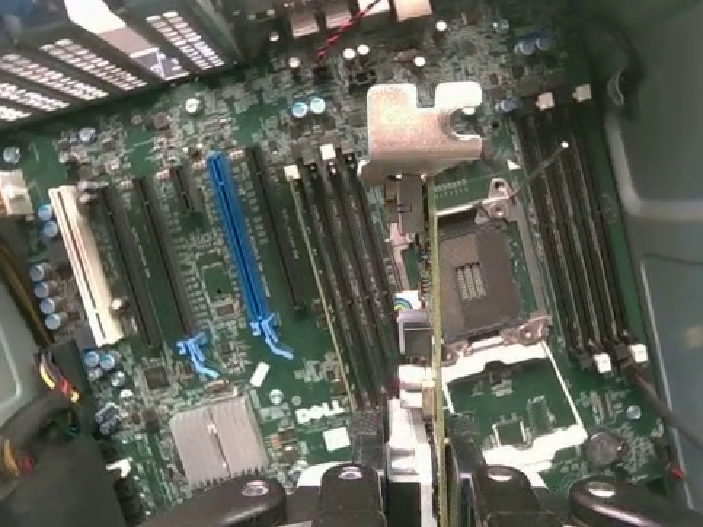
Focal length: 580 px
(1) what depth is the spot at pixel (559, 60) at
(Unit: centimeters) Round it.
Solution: 30 centimeters, roughly.
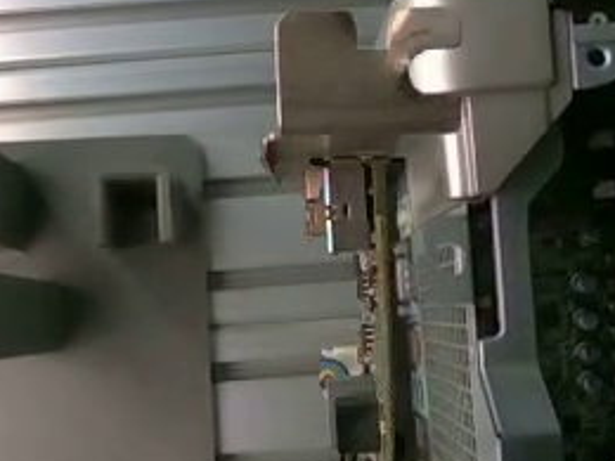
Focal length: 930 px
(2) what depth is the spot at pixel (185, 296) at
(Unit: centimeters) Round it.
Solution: 40 centimeters, roughly.
